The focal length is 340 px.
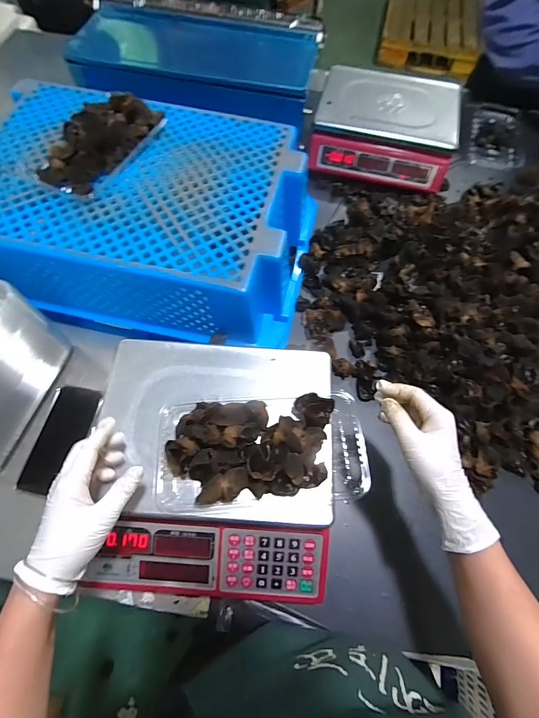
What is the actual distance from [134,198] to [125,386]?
0.945 ft

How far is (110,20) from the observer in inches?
28.43

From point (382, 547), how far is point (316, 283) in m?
0.45

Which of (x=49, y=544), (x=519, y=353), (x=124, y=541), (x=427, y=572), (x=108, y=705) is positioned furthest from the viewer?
(x=108, y=705)

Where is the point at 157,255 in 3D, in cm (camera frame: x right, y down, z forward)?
(-15.4, -14.3, 46.3)

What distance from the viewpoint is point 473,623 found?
0.31 meters

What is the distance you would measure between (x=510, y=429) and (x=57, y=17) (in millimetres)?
1985

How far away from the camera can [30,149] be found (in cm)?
54.1

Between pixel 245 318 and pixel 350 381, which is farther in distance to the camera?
pixel 350 381

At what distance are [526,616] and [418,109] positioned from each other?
2.833 ft

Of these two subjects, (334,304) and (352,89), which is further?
(352,89)

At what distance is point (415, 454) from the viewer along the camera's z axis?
0.33 m

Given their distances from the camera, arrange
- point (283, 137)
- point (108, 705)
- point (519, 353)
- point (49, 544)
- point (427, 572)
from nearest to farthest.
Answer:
point (49, 544) < point (427, 572) < point (519, 353) < point (283, 137) < point (108, 705)

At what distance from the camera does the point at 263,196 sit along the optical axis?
517 mm

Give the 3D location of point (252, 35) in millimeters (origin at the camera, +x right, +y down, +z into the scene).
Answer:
(-37, -702, 732)

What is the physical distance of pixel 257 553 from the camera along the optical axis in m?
0.40

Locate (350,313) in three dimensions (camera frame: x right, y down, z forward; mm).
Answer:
(148, -82, 610)

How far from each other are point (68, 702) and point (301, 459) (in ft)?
3.84

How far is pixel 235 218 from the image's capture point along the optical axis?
1.611ft

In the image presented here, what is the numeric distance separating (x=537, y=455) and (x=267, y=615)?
446mm

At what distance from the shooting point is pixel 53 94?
2.005 ft

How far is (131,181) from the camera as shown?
0.52 meters

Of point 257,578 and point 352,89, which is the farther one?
point 352,89
